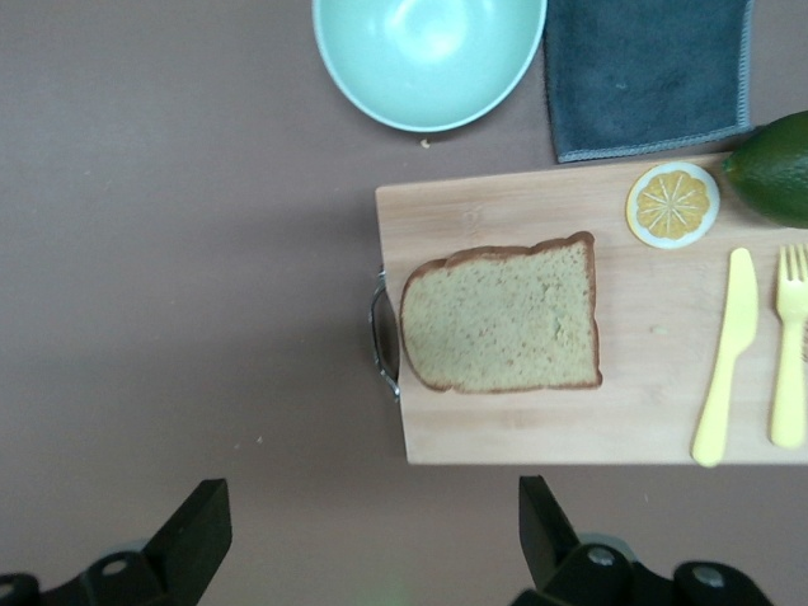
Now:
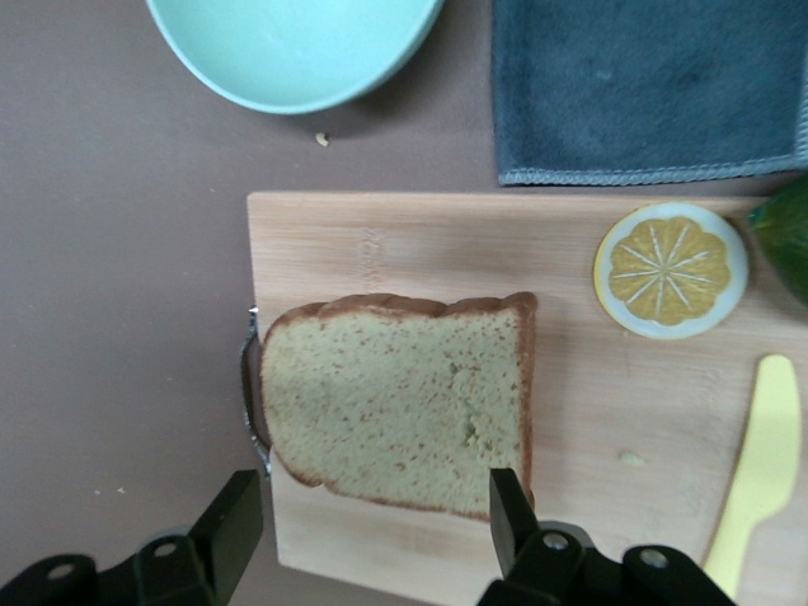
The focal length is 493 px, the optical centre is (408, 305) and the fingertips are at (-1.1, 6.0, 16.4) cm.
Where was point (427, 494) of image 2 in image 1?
[529, 378]
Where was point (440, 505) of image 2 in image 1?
[539, 384]
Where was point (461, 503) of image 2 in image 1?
[554, 380]
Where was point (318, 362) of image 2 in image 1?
[446, 300]
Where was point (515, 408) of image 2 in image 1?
[587, 307]
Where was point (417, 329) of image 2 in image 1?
[517, 265]
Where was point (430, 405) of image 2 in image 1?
[529, 315]
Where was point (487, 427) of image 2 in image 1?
[568, 323]
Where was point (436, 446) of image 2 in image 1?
[534, 343]
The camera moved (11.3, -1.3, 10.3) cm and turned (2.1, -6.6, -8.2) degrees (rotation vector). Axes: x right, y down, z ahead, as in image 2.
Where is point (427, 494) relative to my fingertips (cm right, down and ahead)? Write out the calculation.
Match in image 1: (529, 378)
Lens distortion: small
Corrected for the turn = (529, 378) rotated by (-2.1, 6.6, 8.2) degrees = (578, 421)
Disparity in x = 578 - 427 = 151 px
Pixels from centre = 578 - 408 = 170 px
Depth = (focal length * move right - pixels from centre * move ahead) / disparity = (493 * 11.3 - 170 * 10.3) / 151 = (5570.9 - 1751) / 151 = 3819.9 / 151 = 25.3 cm
Right of the camera = (x - centre x) * depth / focal length = (427 - 408) * 25.3 / 493 = 1.0 cm
Down from the camera = (y - centre y) * depth / focal length = (494 - 305) * 25.3 / 493 = 9.7 cm
Offset = (right, down, depth) - fingertips = (1.0, 9.7, 25.3) - (-1.1, 6.0, 16.4) = (2.1, 3.7, 8.9) cm
Would the fingertips close on that exact spot? no
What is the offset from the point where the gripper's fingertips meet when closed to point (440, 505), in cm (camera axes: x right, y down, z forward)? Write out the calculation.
Match in image 1: (539, 384)
Lens distortion: small
Corrected for the turn = (539, 384) rotated by (-2.1, 6.6, 8.2) degrees = (588, 429)
Disparity in x = 588 - 440 = 148 px
Pixels from centre = 588 - 408 = 180 px
Depth = (focal length * move right - pixels from centre * move ahead) / disparity = (493 * 11.3 - 180 * 10.3) / 148 = (5570.9 - 1854) / 148 = 3716.9 / 148 = 25.1 cm
Right of the camera = (x - centre x) * depth / focal length = (440 - 408) * 25.1 / 493 = 1.6 cm
Down from the camera = (y - centre y) * depth / focal length = (505 - 305) * 25.1 / 493 = 10.2 cm
Offset = (right, down, depth) - fingertips = (1.6, 10.2, 25.1) - (-1.1, 6.0, 16.4) = (2.7, 4.2, 8.7) cm
Would the fingertips close on that exact spot? no
